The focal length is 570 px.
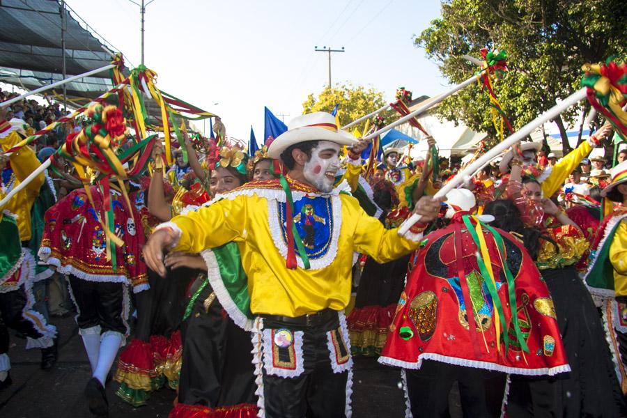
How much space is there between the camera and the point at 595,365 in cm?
375

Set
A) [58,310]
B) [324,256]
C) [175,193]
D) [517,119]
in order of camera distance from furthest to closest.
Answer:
[517,119]
[58,310]
[175,193]
[324,256]

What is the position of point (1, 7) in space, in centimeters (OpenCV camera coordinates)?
(-751, -485, 1366)

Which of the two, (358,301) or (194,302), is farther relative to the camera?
(358,301)

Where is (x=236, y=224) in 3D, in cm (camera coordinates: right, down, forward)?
(-44, 9, 321)

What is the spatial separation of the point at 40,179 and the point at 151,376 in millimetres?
2225

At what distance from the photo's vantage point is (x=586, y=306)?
3.83m

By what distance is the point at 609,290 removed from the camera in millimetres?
4164

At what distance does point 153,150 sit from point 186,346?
4.38 feet

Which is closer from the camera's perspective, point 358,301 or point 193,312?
point 193,312

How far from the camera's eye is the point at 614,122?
276 cm

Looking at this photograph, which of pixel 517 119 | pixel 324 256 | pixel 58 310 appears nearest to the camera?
pixel 324 256

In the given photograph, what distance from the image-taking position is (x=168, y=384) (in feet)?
17.5

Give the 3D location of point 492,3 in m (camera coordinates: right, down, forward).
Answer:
(4.86, -5.58, 15.40)

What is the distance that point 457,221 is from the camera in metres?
3.65

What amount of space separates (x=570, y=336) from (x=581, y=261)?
85cm

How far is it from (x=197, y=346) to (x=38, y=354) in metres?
3.38

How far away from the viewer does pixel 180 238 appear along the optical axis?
280 cm

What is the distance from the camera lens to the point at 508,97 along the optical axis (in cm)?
1520

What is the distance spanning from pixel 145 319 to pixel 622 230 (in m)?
3.94

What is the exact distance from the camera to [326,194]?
11.2 feet

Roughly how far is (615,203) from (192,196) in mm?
3416

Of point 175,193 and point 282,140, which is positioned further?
point 175,193
